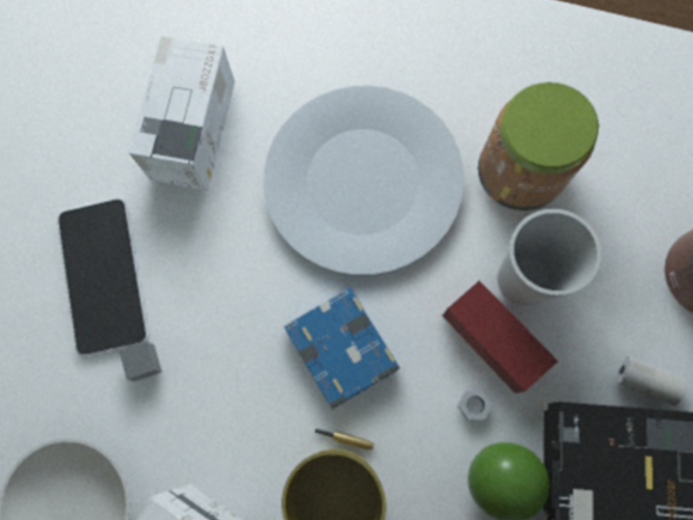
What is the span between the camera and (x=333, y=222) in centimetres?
72.7

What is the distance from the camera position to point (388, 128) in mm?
747

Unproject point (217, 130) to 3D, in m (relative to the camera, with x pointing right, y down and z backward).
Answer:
(-0.130, -0.130, -0.731)

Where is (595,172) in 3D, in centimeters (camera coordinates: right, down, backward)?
(23.8, -8.5, -74.1)

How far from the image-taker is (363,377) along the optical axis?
2.200 feet

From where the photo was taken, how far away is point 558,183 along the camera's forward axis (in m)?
0.656

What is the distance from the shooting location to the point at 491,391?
0.693 m

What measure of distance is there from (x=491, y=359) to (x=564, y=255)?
11.1 centimetres

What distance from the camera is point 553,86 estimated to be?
641 millimetres

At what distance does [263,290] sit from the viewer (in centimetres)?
71.6

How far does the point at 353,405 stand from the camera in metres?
0.691

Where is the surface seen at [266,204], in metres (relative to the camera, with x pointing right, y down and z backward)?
(-0.081, -0.056, -0.737)

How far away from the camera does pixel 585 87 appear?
2.499ft
